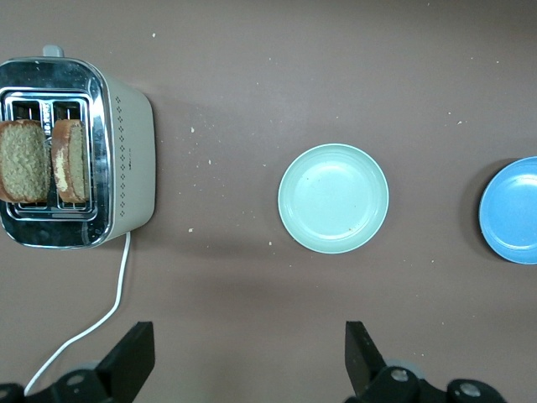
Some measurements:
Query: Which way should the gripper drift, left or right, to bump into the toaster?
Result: left
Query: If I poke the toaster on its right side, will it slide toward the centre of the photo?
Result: no
